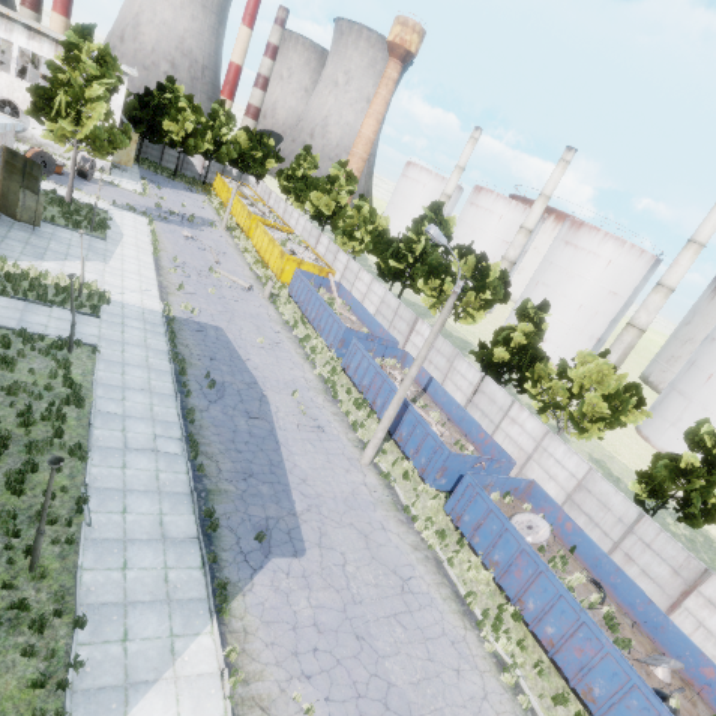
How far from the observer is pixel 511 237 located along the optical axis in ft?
258

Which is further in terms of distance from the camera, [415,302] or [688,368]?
[415,302]

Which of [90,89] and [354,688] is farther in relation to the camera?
[90,89]

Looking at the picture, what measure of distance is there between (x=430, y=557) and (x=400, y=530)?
4.92ft

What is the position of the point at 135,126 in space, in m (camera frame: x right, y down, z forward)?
(-28.13, -28.85, 63.24)

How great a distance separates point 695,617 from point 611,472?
19.0 m

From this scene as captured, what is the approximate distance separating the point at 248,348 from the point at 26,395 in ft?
41.3

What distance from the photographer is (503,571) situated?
17249 millimetres

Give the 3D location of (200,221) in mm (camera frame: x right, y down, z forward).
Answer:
(-16626, -14122, 51804)

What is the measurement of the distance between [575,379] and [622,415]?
304 centimetres

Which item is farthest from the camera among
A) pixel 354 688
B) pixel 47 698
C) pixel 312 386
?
pixel 312 386

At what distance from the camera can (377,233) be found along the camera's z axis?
52.7 metres

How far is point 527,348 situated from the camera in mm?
33947

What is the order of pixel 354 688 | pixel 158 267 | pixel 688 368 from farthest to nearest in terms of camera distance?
pixel 688 368 → pixel 158 267 → pixel 354 688

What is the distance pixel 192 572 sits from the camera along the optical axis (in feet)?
41.0

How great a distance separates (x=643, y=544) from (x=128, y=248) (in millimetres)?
35200

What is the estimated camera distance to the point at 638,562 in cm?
1989

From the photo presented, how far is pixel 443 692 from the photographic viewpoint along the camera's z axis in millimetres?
12361

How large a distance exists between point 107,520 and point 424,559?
35.3 ft

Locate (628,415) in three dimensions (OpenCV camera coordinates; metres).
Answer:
(15.13, 3.29, 26.99)

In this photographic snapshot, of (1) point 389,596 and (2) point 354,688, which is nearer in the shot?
(2) point 354,688

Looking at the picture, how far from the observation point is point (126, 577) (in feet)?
37.9

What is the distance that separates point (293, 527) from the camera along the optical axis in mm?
15756
